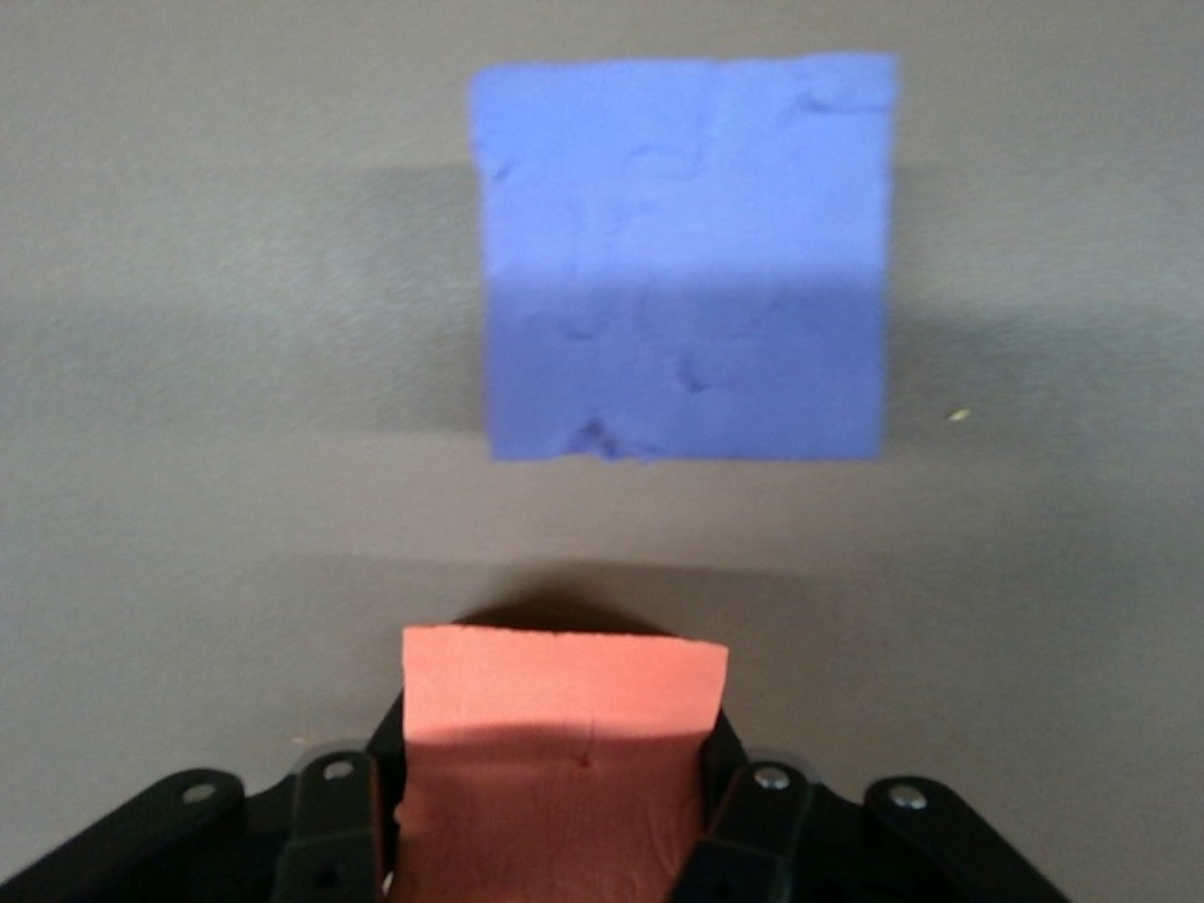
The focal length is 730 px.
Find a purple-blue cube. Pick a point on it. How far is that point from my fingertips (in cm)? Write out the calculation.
Where the fingertips would meet: pixel (562, 735), depth ≈ 16.4 cm
Purple-blue cube: pixel (687, 253), depth ≈ 10.9 cm
Ahead = object depth − fingertip depth = 10.9 − 16.4 = -5.5 cm
Right of the fingertips ≈ 2.2 cm
Down from the fingertips ≈ -9.3 cm
Distance = √(ahead² + right² + down²) = √((-5.5)² + 2.2² + (-9.3)²) = 11.0 cm
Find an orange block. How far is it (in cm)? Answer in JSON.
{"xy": [567, 697], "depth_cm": 13.1}
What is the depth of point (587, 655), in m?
0.132
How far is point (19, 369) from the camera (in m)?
0.175
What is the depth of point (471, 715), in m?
0.130
